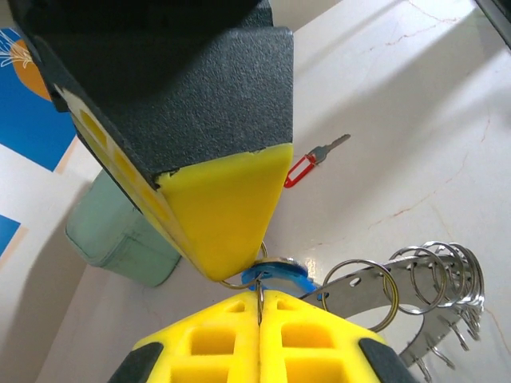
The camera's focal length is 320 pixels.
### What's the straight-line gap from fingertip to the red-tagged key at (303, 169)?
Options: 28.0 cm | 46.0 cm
28.0 cm

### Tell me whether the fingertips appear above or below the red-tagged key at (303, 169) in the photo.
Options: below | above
below

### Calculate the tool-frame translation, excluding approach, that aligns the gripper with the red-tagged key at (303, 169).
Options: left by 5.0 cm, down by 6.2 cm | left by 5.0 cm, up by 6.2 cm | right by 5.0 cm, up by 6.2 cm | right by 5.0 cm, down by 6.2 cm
right by 5.0 cm, down by 6.2 cm

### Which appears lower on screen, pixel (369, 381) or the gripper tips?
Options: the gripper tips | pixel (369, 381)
pixel (369, 381)

